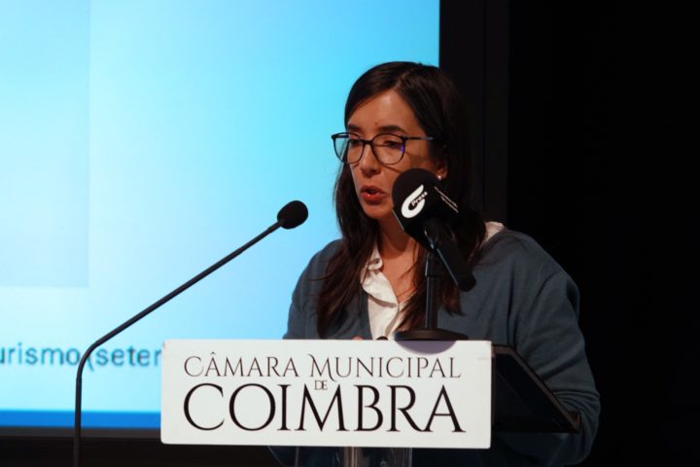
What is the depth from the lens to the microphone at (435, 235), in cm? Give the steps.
Edge pixels: (397, 178), (475, 283)
Physical span across the view ≈ 19.8 cm
Apparent span = sqrt((475 - 397)^2 + (283 - 178)^2) = 131 px
Focal length ≈ 3560 px
Depth = focal length * physical span / apparent span = 3560 * 19.8 / 131 = 538.1 cm
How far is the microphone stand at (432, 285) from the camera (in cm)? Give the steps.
Edge pixels: (439, 221), (406, 341)
Physical span across the view ≈ 18.8 cm
Apparent span = sqrt((439 - 406)^2 + (341 - 221)^2) = 124 px
Depth = focal length * physical span / apparent span = 3560 * 18.8 / 124 = 539.7 cm
